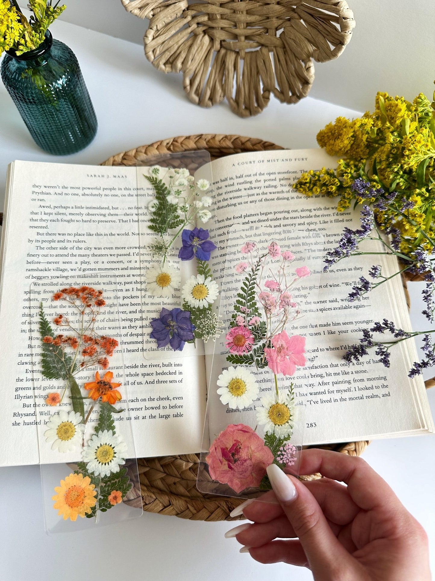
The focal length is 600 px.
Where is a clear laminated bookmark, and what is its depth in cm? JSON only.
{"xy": [261, 359], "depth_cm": 33.7}
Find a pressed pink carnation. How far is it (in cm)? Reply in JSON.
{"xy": [238, 458], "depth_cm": 31.8}
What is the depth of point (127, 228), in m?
0.373
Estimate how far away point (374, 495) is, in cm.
30.2
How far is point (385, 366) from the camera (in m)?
0.339
